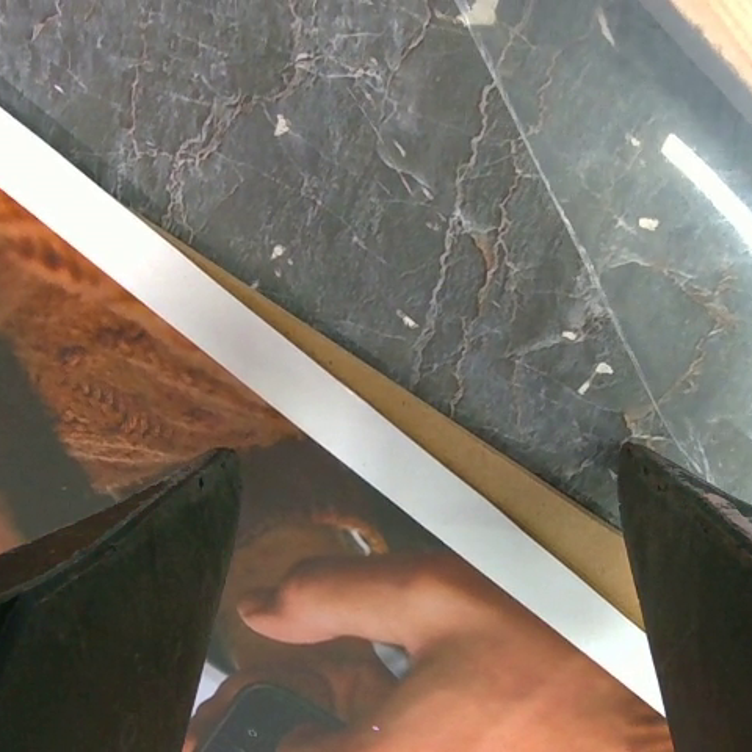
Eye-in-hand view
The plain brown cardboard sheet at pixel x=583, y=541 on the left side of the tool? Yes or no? No
